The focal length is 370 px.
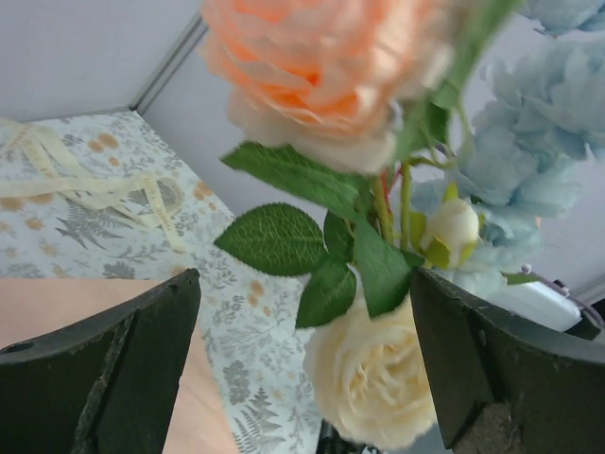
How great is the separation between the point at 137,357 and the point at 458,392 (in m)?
0.087

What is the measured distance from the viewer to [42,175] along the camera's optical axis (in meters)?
0.540

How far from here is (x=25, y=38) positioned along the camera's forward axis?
1.549 ft

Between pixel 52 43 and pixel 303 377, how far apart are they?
67.4 cm

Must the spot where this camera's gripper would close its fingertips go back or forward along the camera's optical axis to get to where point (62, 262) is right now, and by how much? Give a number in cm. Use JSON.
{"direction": "forward", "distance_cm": 33.6}

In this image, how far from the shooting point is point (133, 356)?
0.092 meters

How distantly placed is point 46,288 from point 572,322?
69.7cm

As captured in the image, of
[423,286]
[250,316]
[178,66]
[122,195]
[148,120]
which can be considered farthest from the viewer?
[148,120]

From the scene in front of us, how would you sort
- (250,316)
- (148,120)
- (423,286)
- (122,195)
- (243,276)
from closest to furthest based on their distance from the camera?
1. (423,286)
2. (122,195)
3. (250,316)
4. (243,276)
5. (148,120)

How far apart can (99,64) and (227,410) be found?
60.9cm

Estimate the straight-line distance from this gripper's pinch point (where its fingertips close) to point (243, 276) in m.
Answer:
0.625

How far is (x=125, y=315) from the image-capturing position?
9.4cm

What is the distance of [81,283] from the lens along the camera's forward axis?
0.486 m

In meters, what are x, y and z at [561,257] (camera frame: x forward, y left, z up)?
(0.786, -0.544, -0.064)

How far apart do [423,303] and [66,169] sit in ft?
2.063

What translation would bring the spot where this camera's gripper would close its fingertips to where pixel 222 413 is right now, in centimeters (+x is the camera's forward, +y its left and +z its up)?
(37.5, 12.0, -24.5)

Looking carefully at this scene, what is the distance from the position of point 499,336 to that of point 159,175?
766 mm

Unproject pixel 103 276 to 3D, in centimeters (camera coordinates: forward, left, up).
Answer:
(51.7, 28.8, -6.8)

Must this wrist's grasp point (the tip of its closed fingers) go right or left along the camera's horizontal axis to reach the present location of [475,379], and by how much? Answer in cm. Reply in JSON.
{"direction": "right", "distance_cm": 4.4}

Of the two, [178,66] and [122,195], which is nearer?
[122,195]

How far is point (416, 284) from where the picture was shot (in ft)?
0.459

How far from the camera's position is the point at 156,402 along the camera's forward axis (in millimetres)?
106

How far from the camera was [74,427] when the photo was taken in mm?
70

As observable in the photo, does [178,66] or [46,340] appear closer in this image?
[46,340]

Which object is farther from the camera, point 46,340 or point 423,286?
point 423,286

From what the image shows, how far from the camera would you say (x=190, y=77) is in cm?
82.9

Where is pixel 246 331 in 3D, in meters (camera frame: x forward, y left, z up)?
(0.664, 0.111, -0.185)
